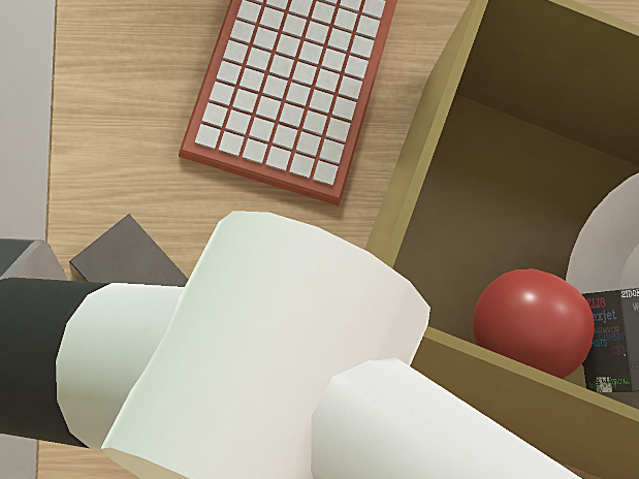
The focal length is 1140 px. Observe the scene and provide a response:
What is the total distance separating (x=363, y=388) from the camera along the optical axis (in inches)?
14.01

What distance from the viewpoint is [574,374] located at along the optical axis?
2.878 feet

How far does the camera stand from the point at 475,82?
0.907m

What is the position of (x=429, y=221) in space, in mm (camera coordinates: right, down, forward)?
(86, -14, 897)

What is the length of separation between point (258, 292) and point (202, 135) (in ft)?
1.727

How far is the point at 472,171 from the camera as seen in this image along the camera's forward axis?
36.03 inches

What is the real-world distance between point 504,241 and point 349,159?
0.137 meters

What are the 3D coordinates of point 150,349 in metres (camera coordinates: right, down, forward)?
(-0.057, 0.037, 0.382)

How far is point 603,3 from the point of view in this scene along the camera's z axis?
0.985 m

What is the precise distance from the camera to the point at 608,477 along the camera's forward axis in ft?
2.782

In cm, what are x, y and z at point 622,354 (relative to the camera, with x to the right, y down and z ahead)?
(19.8, 7.5, 75.4)

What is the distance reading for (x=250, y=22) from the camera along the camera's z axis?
91.3 centimetres

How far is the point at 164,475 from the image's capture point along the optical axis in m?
0.362

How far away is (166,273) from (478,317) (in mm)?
226

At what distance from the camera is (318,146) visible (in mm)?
887

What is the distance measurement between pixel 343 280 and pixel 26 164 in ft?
4.141
